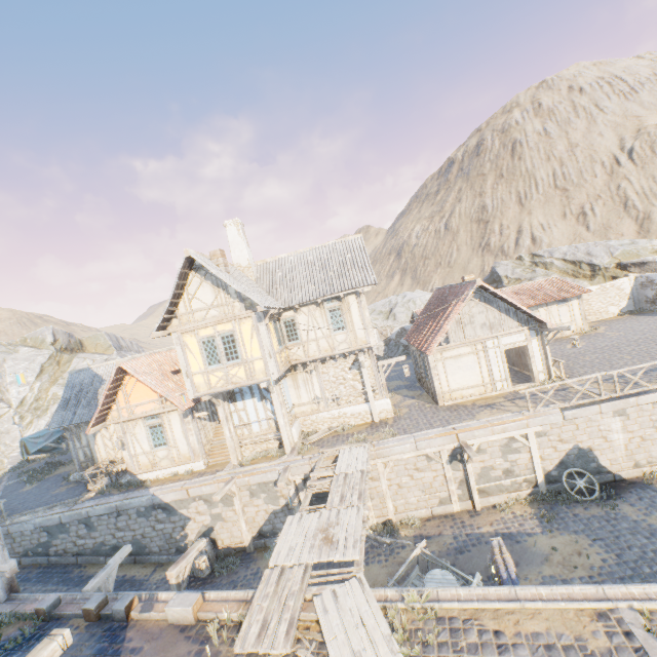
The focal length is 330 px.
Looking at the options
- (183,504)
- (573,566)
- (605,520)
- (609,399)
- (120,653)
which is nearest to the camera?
(120,653)

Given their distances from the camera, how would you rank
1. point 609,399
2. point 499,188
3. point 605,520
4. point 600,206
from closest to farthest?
point 605,520 → point 609,399 → point 600,206 → point 499,188

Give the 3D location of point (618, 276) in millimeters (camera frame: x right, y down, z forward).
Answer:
(26015, -4651, 29469)

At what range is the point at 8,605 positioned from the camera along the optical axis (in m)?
9.63

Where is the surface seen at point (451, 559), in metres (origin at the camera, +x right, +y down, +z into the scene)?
(4.34, 8.20, 11.63)

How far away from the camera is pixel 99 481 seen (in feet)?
59.7

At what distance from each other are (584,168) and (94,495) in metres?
77.9

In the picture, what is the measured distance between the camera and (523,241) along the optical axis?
5338 cm

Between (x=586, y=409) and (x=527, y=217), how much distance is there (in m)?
55.4

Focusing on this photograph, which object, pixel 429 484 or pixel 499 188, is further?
pixel 499 188

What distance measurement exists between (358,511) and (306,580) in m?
2.55

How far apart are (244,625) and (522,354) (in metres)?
18.4

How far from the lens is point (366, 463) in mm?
12719

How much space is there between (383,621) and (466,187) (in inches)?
3374

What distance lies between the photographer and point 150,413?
16.6 m

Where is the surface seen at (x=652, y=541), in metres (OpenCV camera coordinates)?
(10.33, 6.79, 10.48)

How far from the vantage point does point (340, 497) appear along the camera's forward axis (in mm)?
10828

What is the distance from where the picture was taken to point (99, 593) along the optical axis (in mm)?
9297

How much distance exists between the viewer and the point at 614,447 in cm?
1346

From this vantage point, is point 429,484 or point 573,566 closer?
point 573,566

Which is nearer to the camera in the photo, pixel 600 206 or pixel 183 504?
pixel 183 504

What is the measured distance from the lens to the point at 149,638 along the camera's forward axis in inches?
297

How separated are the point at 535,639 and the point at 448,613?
1468 millimetres
